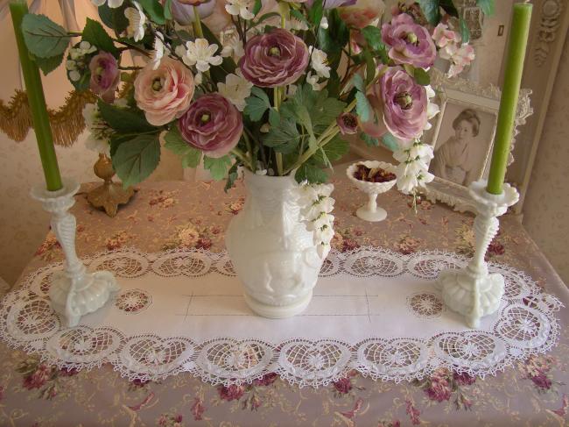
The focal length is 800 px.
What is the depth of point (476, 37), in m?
1.29
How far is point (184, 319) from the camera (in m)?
1.06
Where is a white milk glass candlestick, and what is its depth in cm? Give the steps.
Pixel: (475, 274)
Opposite edges: (468, 325), (505, 185)
Apparent span = √((505 - 468)² + (325 - 185)²) = 145 px
True span ≈ 19.0 cm
Distance from the camera = focal length · true span / apparent span = 800 · 19.0 / 145 = 104.8 cm
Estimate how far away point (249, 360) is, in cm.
99.3
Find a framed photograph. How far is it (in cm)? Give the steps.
Pixel: (465, 136)
Opposite edges: (449, 204), (477, 85)
Apparent span = √((477 - 449)² + (204 - 85)²) = 122 px
True span ≈ 19.7 cm
Distance from the camera = focal length · true span / apparent span = 800 · 19.7 / 122 = 129.2 cm
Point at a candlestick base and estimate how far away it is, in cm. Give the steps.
Pixel: (75, 274)
Opposite edges: (56, 192), (86, 313)
Apparent span = √((86 - 56)² + (313 - 192)²) = 125 px
True span ≈ 16.5 cm
Distance from the camera = focal length · true span / apparent span = 800 · 16.5 / 125 = 105.6 cm
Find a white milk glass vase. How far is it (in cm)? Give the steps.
Pixel: (273, 247)
Opposite edges: (264, 175), (282, 316)
Apparent span = √((282 - 264)² + (316 - 175)²) = 142 px
True span ≈ 17.8 cm
Distance from the camera = focal length · true span / apparent span = 800 · 17.8 / 142 = 100.3 cm
